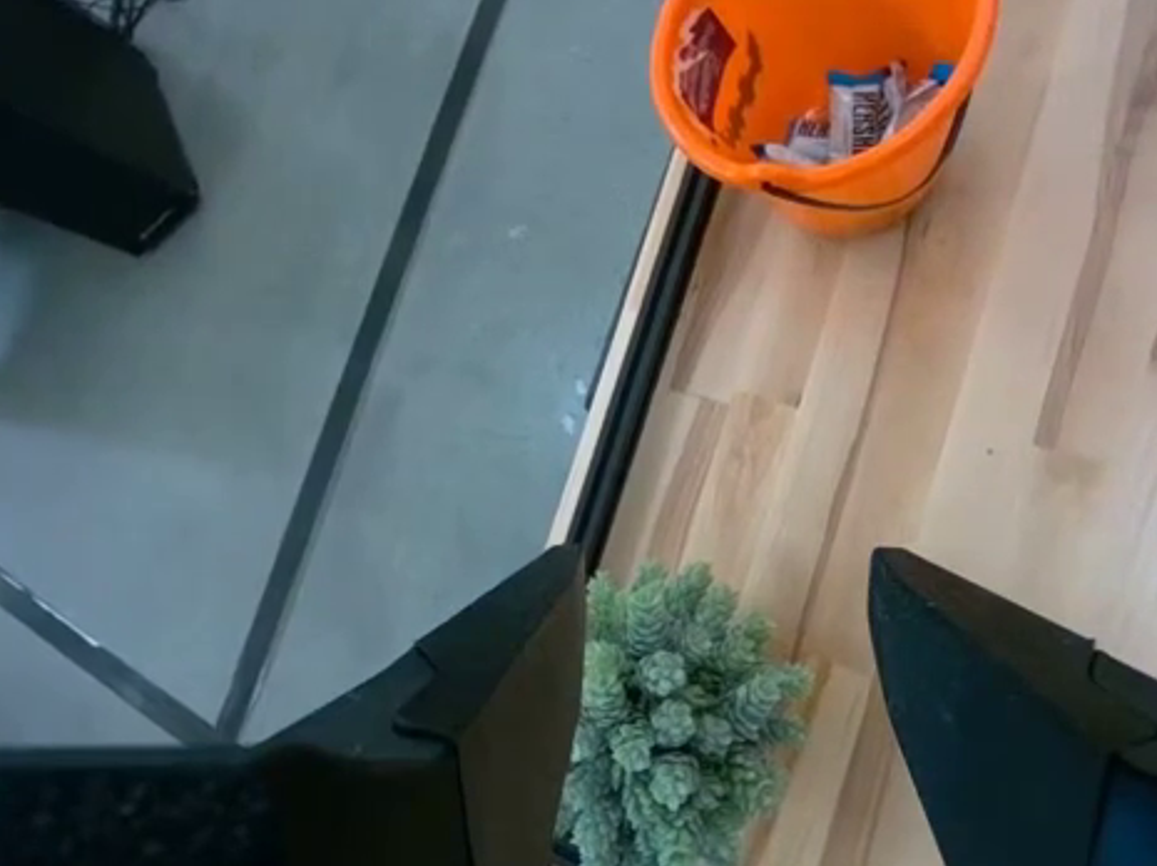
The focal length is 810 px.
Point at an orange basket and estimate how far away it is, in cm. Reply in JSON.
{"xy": [752, 38], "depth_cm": 46.9}
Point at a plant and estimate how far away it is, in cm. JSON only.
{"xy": [685, 727], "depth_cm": 35.3}
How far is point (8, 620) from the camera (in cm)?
212.6
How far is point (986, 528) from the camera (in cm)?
44.2
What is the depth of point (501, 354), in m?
1.628
